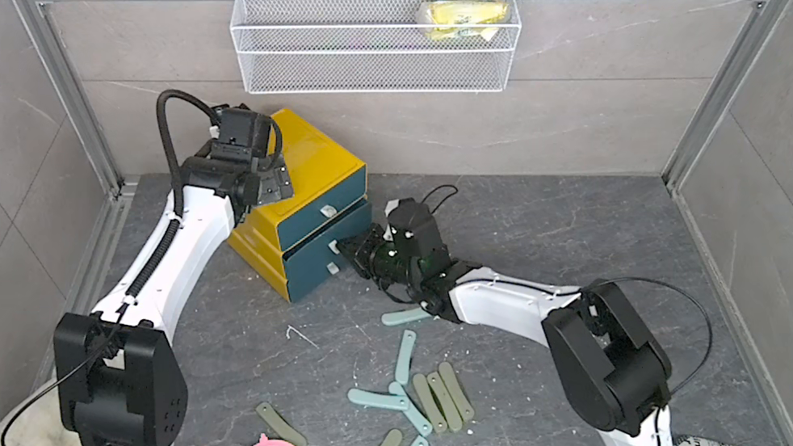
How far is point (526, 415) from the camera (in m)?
0.911
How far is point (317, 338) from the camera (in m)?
0.992
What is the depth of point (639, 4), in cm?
97.6
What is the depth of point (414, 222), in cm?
77.7
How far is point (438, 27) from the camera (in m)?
0.874
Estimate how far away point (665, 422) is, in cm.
60.3
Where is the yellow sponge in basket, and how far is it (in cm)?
(448, 19), 86.5 cm
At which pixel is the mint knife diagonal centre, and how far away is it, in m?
(417, 422), 0.897 m
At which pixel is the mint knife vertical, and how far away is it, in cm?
(404, 361), 96.3 cm
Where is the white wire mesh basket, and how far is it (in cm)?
(417, 38), 91.2 cm
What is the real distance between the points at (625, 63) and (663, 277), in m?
0.396
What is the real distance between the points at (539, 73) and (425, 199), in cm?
32.8
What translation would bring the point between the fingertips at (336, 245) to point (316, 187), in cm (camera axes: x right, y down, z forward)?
-2.8, -9.2, -7.2
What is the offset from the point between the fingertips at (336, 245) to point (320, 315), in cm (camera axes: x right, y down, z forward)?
-2.9, 12.3, 4.1
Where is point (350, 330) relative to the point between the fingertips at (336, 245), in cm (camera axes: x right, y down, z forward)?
2.4, 14.6, 2.5
